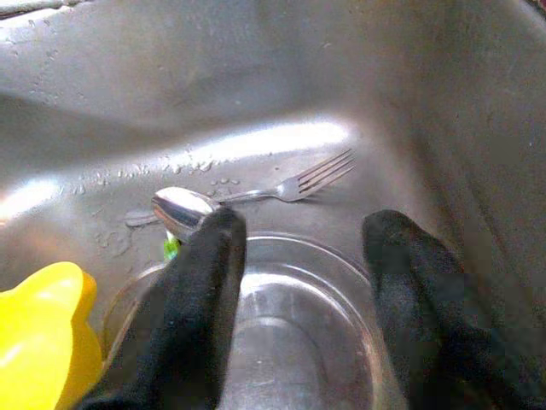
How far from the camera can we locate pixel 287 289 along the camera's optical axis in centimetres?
21.9

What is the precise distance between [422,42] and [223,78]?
0.431ft

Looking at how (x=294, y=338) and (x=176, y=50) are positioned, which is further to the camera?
(x=176, y=50)

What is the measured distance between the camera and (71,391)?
0.576ft

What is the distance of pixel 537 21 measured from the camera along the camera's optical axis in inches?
4.14

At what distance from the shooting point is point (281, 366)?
7.59 inches

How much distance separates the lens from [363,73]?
0.218 metres

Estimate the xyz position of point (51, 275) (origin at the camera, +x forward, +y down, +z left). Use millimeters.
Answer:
(203, 45, 133)

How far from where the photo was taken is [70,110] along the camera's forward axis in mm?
258

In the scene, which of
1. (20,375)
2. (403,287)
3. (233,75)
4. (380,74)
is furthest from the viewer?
(233,75)

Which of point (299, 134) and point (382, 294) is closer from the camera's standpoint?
point (382, 294)

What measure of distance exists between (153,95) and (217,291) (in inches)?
8.77

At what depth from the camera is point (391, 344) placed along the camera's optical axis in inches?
2.95

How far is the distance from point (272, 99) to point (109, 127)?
132 mm

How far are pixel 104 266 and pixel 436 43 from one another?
26.4cm

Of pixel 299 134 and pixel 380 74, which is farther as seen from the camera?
pixel 299 134

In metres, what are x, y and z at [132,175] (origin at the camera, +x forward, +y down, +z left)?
(0.296, -0.021, 0.122)

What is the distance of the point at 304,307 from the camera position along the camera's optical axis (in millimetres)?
211

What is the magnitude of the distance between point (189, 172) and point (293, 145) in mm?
91

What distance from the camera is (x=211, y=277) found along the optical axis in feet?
0.218

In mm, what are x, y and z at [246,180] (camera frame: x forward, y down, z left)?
(276, -16, 22)

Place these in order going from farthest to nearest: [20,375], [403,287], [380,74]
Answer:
[380,74] > [20,375] > [403,287]

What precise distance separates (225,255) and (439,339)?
4.4 cm
